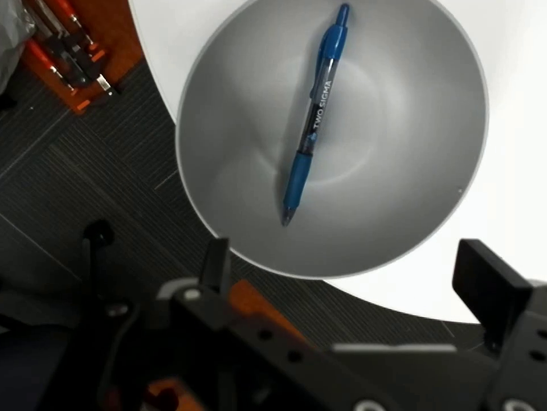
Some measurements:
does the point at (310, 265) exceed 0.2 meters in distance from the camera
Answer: yep
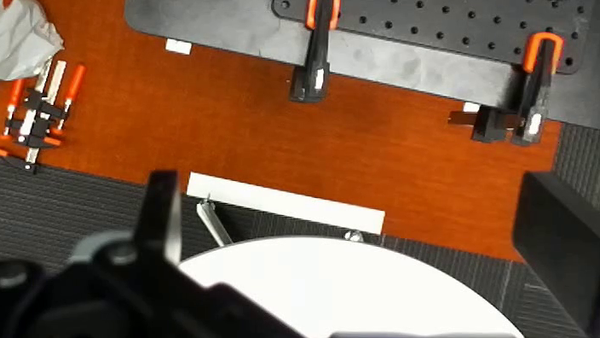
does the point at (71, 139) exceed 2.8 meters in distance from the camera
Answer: nope
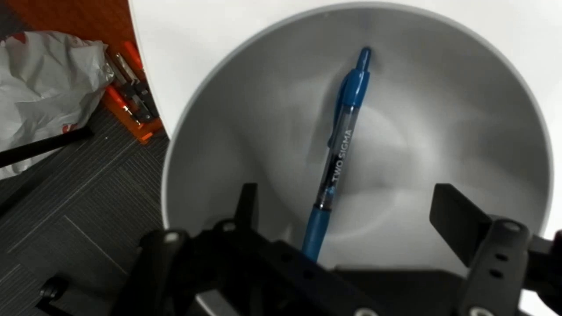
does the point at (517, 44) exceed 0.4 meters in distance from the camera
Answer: nope
